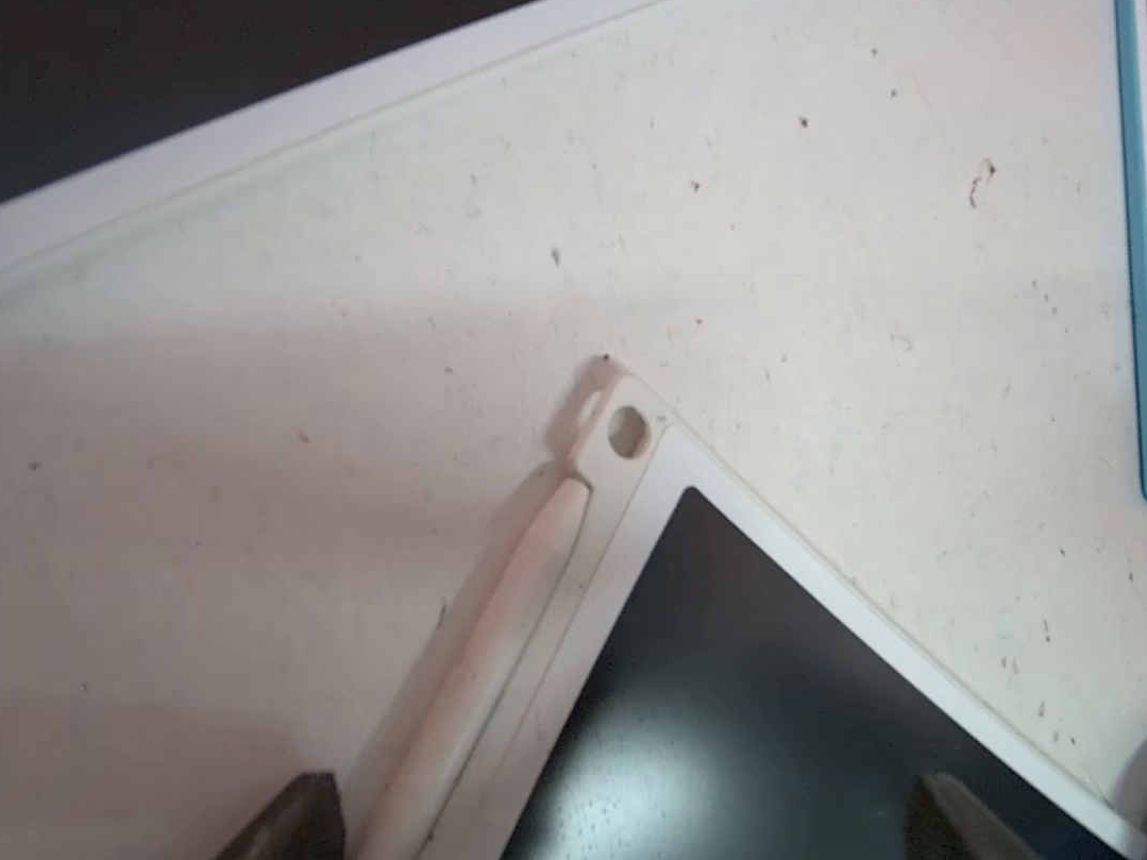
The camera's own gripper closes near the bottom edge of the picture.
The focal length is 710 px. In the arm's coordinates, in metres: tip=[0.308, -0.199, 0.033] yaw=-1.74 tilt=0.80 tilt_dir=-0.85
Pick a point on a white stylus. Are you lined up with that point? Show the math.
White stylus: at (477, 651)
Where the gripper would land if lowered vertically: (544, 772)
Error right in the image ~ -0.011 m
Error up in the image ~ 0.018 m
Image right, in the arm's axes = (cos(yaw), sin(yaw)) = (cos(-1.74), sin(-1.74)) = (-0.168, -0.986)
Image up, in the arm's axes = (-sin(yaw), cos(yaw)) = (0.986, -0.168)
Move = error right * image right + error up * image up = -0.011 * (-0.168, -0.986) + 0.018 * (0.986, -0.168) = (0.020, 0.008) m
Goal = tip + move = (0.308, -0.199) + (0.020, 0.008) = (0.328, -0.191) m
Distance to move = sqrt(0.020**2 + 0.008**2) = 0.022 m
Lined up (within 0.02 m)? 0.022 >= 0.02, so no
